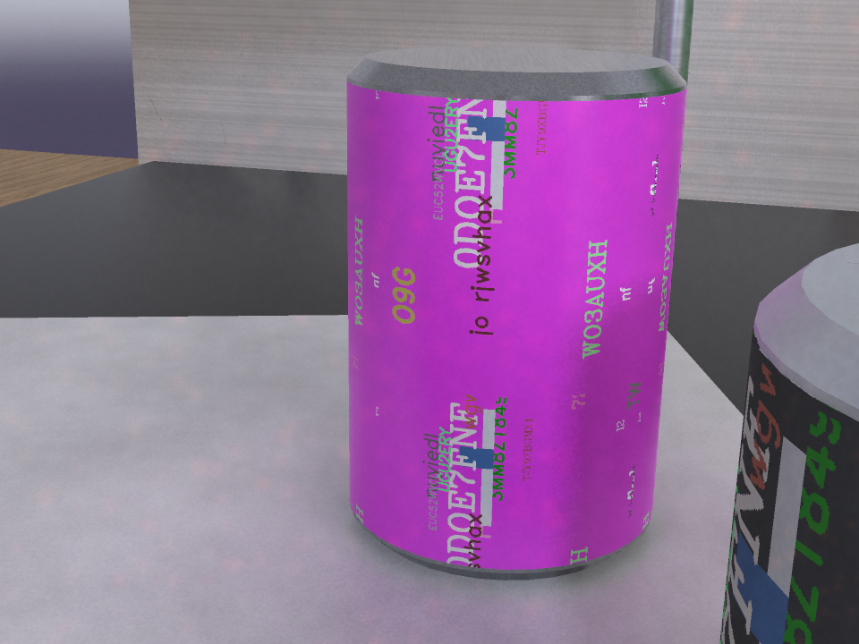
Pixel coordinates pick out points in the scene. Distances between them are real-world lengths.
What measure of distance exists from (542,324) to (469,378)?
1.9 centimetres

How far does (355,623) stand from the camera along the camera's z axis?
0.772ft

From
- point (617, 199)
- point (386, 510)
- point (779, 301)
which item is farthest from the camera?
point (386, 510)

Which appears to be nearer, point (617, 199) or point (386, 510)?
point (617, 199)

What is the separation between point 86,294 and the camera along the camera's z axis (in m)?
0.493

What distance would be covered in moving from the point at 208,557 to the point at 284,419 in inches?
3.26

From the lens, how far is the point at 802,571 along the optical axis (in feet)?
0.330

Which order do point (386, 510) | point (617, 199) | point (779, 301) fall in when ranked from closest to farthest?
point (779, 301) < point (617, 199) < point (386, 510)

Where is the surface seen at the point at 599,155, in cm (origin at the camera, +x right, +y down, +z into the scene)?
(3.3, -3.2, 22.3)

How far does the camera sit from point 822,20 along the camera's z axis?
66.0 centimetres

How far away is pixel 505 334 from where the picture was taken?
0.759 feet

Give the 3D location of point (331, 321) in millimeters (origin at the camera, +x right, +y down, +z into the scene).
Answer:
(-37, 0, 430)

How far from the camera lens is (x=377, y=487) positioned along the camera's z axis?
0.843ft

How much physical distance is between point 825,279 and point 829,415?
2.4cm

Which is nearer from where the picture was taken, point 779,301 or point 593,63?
point 779,301

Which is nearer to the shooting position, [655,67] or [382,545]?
[655,67]

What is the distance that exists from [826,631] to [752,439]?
20 mm

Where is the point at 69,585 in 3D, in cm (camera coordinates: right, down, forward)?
(-7.8, 5.7, 24.8)

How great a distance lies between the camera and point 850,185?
682 mm

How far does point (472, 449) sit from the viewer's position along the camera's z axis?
24.0 centimetres

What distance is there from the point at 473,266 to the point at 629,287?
0.034 meters

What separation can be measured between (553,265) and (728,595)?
4.50 inches

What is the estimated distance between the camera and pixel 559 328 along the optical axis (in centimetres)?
23.2
